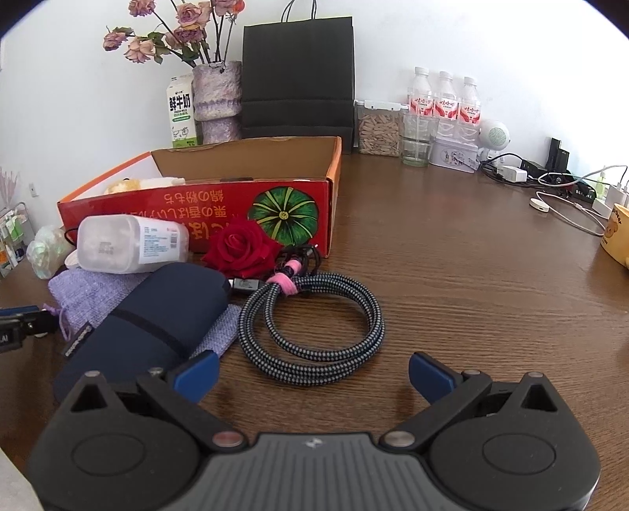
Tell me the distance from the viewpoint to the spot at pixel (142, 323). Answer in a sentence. I'd estimate 0.151 meters.
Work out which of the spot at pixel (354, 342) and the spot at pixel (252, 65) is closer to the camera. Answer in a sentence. The spot at pixel (354, 342) is closest.
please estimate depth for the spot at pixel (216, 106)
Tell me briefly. Maybe 0.584 meters.
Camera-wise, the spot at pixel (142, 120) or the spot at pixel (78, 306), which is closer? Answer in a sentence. The spot at pixel (78, 306) is nearer.
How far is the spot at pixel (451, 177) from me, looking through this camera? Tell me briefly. Close to 0.506 meters.
